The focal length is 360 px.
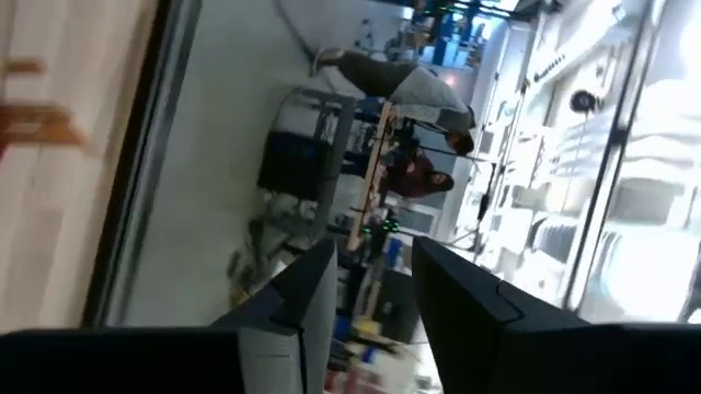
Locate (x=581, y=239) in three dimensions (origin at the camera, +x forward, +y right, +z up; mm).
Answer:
(2573, 1690, -332)

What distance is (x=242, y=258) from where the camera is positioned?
2.878 m

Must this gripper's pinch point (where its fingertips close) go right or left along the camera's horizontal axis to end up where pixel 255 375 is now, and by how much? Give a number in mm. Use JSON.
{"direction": "left", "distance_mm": 20}

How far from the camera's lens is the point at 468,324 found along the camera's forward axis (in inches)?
2.84

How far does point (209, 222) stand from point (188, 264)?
0.281m

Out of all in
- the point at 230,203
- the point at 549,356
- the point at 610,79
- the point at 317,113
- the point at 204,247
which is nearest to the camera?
the point at 549,356

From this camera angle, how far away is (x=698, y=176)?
2.282 metres

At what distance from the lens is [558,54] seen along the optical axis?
4075 millimetres

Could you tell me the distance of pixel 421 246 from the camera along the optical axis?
0.101 meters

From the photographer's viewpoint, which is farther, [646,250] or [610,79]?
[610,79]

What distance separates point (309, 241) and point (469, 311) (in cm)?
308.7

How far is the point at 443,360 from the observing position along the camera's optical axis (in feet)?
0.280

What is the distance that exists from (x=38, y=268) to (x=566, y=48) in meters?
4.915

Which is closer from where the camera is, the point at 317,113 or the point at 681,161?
the point at 681,161

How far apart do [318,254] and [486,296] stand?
4.1 cm

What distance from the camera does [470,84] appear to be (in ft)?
14.105

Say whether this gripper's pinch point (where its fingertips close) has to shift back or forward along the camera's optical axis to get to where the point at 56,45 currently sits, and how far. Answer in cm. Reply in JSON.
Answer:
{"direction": "forward", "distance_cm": 20.6}

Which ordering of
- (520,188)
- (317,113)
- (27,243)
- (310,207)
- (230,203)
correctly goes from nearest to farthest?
(27,243) < (230,203) < (310,207) < (317,113) < (520,188)

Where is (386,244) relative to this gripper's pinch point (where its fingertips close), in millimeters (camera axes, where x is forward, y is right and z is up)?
(3053, 320, -432)

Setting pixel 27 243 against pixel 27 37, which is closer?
pixel 27 37

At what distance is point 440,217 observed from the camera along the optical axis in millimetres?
4180

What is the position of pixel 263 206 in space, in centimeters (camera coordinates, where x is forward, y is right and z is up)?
(299.6, -71.3, -10.6)

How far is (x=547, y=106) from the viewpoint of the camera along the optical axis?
416.3 centimetres

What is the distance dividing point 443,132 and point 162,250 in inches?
89.25

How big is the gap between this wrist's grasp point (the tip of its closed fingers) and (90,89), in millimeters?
387

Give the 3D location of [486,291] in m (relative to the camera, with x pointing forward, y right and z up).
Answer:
(0.072, 0.028, -0.020)

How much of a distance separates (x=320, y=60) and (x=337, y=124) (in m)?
0.772
